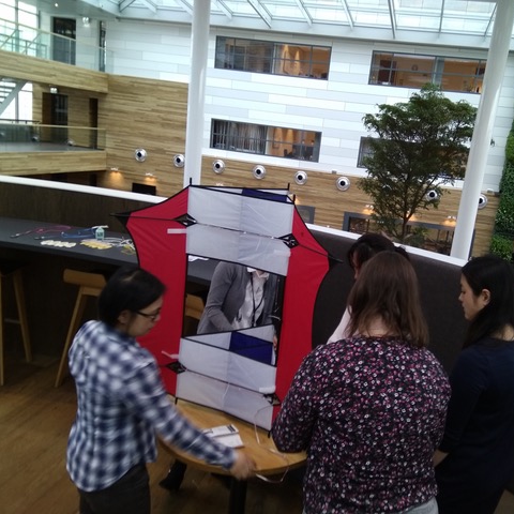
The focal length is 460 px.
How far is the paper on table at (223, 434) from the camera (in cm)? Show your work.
Endpoints: (204, 432), (239, 432)
Physical size ~ 12.7 cm
Size in the image = 239 - 204 = 35 px
Depth = focal length * physical size / size in the image = 460 * 12.7 / 35 = 166.9 cm
